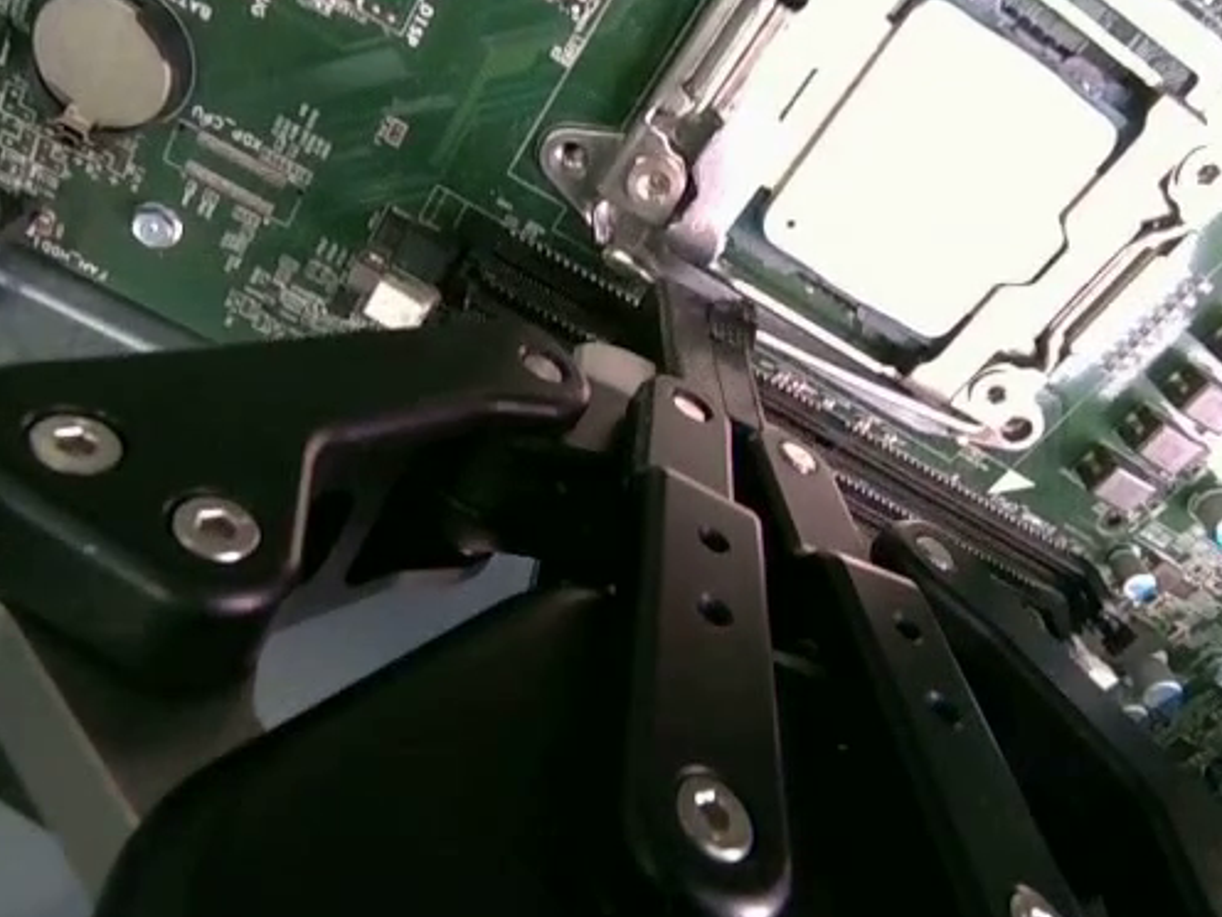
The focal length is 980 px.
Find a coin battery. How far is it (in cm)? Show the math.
Pixel: (107, 60)
Edge pixels: (41, 80), (183, 25)
Apparent size = sqrt((183 - 41)^2 + (80 - 25)^2) = 152 px
Real size: about 2.3 cm
Depth = focal length * real size / apparent size = 980 * 2.3 / 152 = 14.8 cm
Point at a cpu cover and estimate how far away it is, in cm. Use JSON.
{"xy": [1220, 144], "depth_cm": 14.4}
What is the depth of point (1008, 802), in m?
0.076
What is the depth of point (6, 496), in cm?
6.7
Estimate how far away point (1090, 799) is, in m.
0.091
